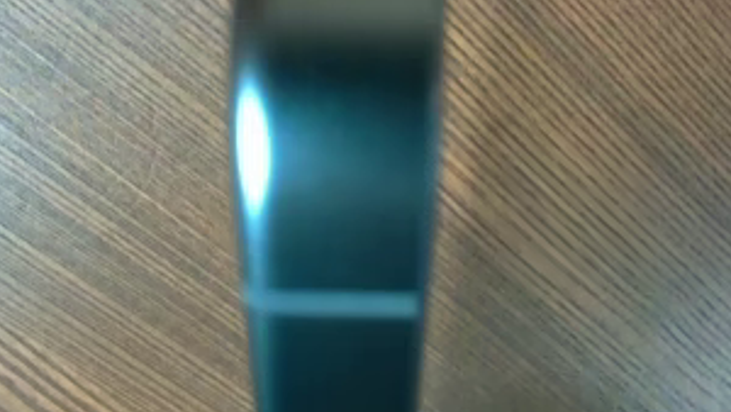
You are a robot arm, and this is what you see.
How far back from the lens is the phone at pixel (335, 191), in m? Approximately 0.044 m.
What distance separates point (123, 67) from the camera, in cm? Approximately 21.5 cm.
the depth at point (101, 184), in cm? Approximately 22.6 cm.
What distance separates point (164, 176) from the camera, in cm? Approximately 22.5 cm.
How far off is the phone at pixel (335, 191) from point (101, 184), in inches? Approximately 7.8 in.
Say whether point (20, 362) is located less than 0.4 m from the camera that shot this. Yes.
